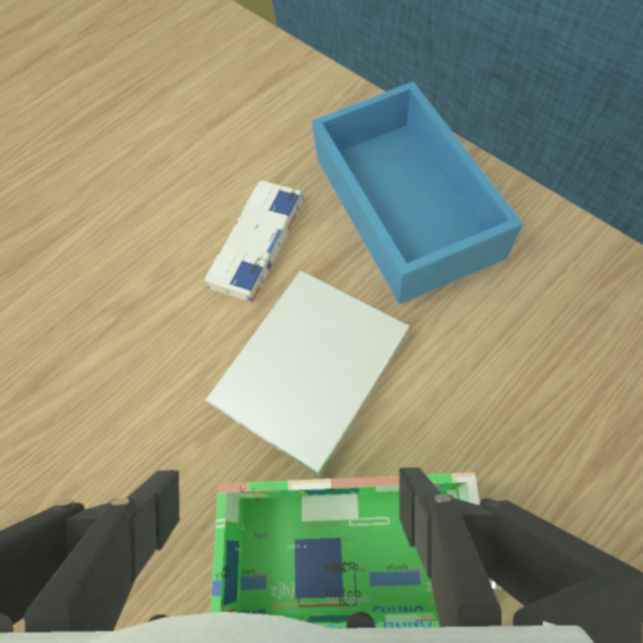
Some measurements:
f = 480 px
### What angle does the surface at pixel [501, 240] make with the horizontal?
90°.

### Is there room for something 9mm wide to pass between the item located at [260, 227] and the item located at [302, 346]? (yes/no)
Yes.

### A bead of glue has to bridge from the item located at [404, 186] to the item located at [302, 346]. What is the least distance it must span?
13mm.

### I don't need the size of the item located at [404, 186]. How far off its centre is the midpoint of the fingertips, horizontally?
183mm.

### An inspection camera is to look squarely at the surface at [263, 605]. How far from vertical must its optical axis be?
0°.

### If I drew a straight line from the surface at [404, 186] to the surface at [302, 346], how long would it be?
123mm.

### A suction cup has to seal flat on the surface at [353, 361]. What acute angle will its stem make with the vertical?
0°.

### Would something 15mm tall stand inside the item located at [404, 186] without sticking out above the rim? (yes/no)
Yes.

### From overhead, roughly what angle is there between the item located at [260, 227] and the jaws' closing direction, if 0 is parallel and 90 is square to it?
68°.

